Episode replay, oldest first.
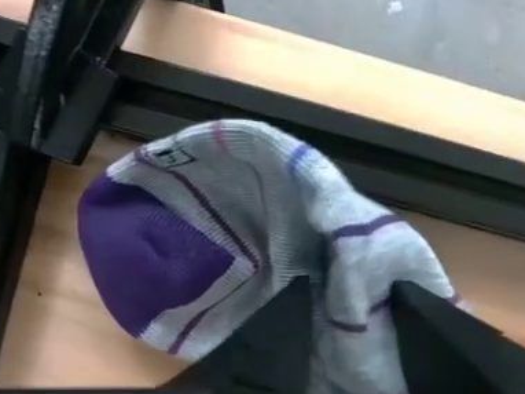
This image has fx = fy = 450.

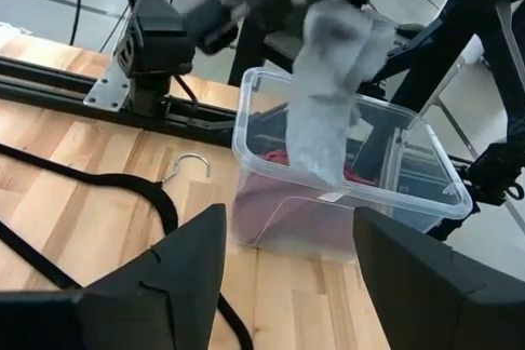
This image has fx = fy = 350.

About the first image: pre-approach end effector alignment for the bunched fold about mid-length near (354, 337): left: 0mm, then down: 6mm
